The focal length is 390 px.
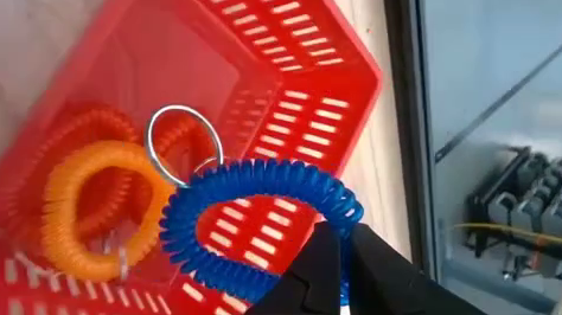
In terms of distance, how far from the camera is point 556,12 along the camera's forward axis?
288.1cm

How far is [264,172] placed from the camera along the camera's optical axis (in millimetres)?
107

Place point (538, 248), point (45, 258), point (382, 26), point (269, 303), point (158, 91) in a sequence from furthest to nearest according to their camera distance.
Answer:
point (538, 248) > point (382, 26) > point (158, 91) > point (45, 258) > point (269, 303)

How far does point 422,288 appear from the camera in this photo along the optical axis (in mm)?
66

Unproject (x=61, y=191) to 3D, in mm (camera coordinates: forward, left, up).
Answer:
(137, 75, -12)

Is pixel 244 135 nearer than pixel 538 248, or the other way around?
pixel 244 135

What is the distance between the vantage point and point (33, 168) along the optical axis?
0.472 ft

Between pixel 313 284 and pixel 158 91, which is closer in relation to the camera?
pixel 313 284

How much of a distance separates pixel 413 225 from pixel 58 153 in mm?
286

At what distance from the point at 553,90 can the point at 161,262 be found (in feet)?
12.199

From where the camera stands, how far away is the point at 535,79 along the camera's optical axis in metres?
2.828

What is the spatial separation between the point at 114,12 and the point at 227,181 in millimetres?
85

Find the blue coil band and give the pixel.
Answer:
[255, 224]

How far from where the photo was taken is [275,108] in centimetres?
20.9

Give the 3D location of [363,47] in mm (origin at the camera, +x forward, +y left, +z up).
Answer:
(174, -38, 50)

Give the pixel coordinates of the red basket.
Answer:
(234,98)

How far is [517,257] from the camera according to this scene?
8.340 feet

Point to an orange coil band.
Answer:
(104, 213)

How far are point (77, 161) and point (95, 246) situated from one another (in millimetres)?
41

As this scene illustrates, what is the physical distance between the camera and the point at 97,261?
151mm
